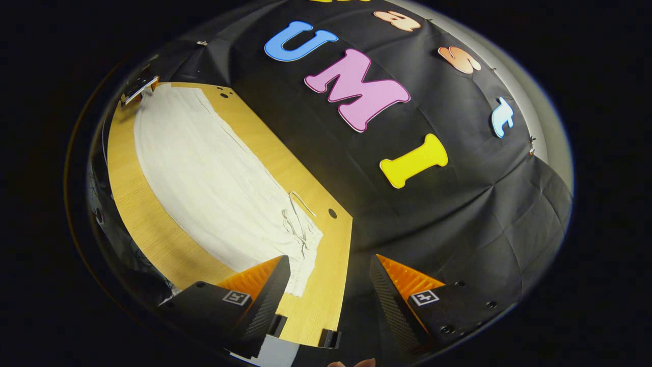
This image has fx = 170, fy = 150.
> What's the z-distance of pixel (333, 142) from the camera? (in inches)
29.9 in
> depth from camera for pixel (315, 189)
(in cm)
81.5 cm
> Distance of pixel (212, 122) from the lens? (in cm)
47.4 cm
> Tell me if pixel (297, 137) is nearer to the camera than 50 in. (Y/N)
Y
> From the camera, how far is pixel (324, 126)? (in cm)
72.9 cm
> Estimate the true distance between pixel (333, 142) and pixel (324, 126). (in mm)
101 mm
